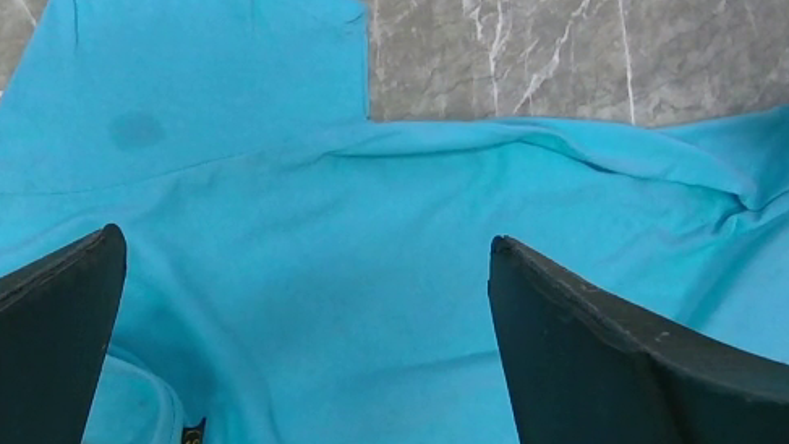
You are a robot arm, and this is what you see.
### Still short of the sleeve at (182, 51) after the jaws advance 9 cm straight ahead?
Yes.

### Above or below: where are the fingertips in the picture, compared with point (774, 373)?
Above.

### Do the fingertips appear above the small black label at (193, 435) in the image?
Yes.

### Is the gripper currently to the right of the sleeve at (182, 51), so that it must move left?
Yes.

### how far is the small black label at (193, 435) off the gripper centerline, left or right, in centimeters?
5.2 to the left

